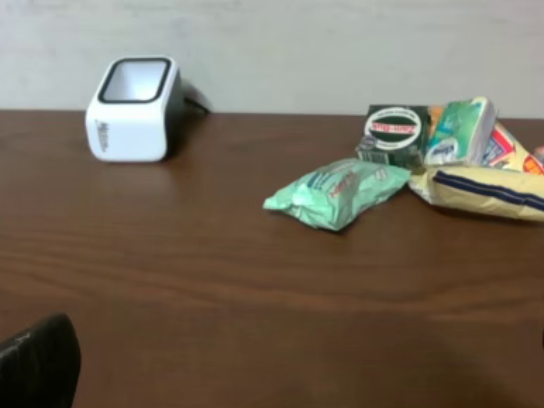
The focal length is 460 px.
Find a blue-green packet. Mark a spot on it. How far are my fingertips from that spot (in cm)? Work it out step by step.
Where the fingertips would meet: at (299, 347), depth ≈ 9.5 cm
Blue-green packet: at (350, 185), depth ≈ 40.7 cm
Forward = object depth - fingertip depth = 40.7 - 9.5 = 31.2 cm
Right of the fingertips ≈ 4.4 cm
Down from the fingertips ≈ -2.9 cm
Total distance = sqrt(forward^2 + right^2 + down^2) = sqrt(31.2^2 + 4.4^2 + (-2.9)^2) = 31.6 cm
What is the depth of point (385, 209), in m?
0.425
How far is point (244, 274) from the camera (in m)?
0.355
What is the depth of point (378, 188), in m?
0.427
